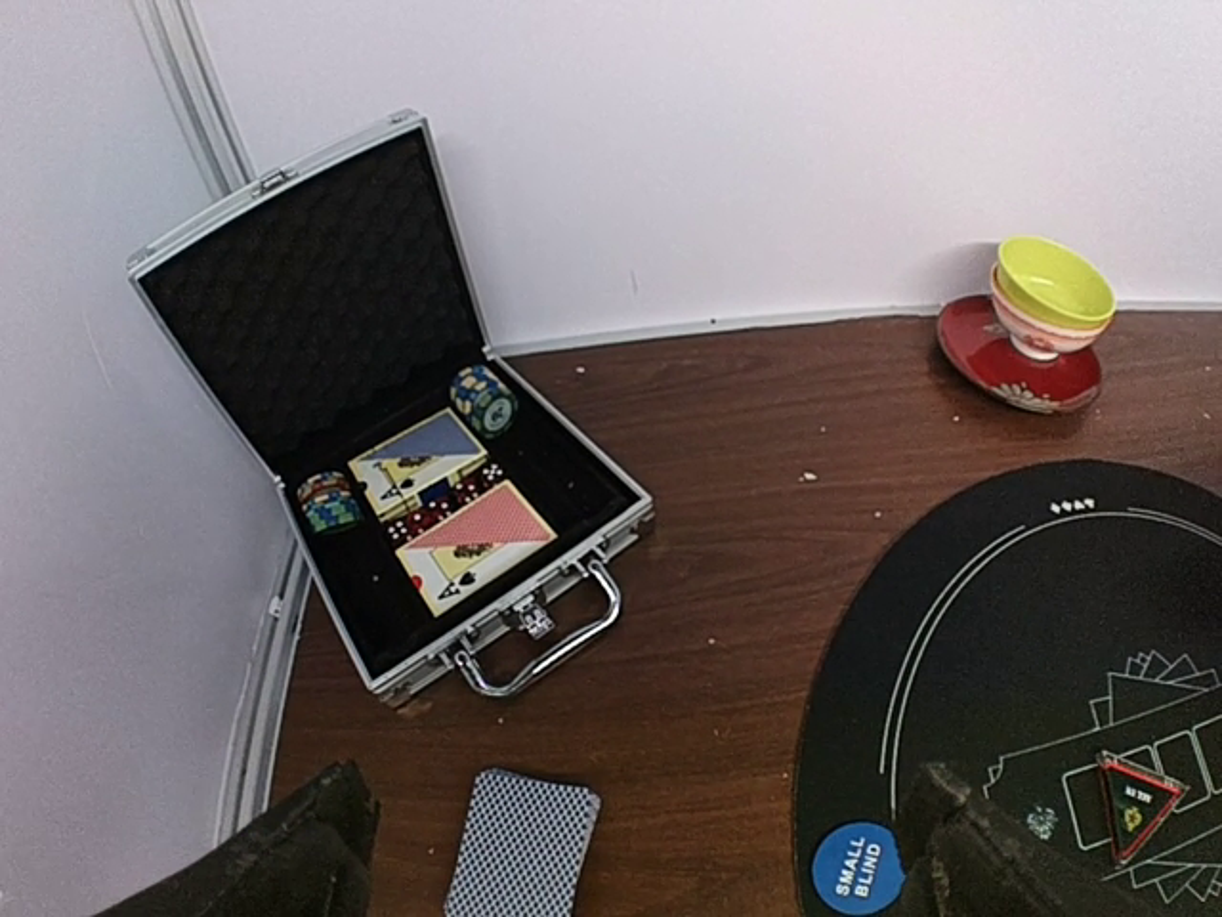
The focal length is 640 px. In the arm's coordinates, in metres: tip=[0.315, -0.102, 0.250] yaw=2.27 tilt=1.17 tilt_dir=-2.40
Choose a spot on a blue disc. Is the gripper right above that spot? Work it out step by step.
Blue disc: at (854, 870)
Spot straight below the gripper: (676, 912)
Offset right in the image ≈ 0.089 m
Offset up in the image ≈ 0.014 m
Image right, in the arm's axes = (cos(yaw), sin(yaw)) = (cos(2.27), sin(2.27)) = (-0.644, 0.765)
Image up, in the arm's axes = (-sin(yaw), cos(yaw)) = (-0.765, -0.644)
Move = offset right × image right + offset up × image up = 0.089 × (-0.644, 0.765) + 0.014 × (-0.765, -0.644) = (-0.068, 0.059) m
Target = tip + move = (0.315, -0.102) + (-0.068, 0.059) = (0.247, -0.043) m
Distance to move = √((-0.068)² + 0.059²) = 0.090 m
Lined up (within 0.02 m)? 0.090 ≥ 0.02, so no
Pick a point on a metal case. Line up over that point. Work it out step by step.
Metal case: at (516, 610)
Spot straight below the gripper: (676, 912)
Offset right in the image ≈ -0.087 m
Offset up in the image ≈ 0.166 m
Image right, in the arm's axes = (cos(yaw), sin(yaw)) = (cos(2.27), sin(2.27)) = (-0.644, 0.765)
Image up, in the arm's axes = (-sin(yaw), cos(yaw)) = (-0.765, -0.644)
Move = offset right × image right + offset up × image up = -0.087 × (-0.644, 0.765) + 0.166 × (-0.765, -0.644) = (-0.071, -0.173) m
Target = tip + move = (0.315, -0.102) + (-0.071, -0.173) = (0.244, -0.275) m
Distance to move = √((-0.071)² + (-0.173)²) = 0.187 m
Lined up before the move (within 0.02 m)? 0.187 ≥ 0.02, so no
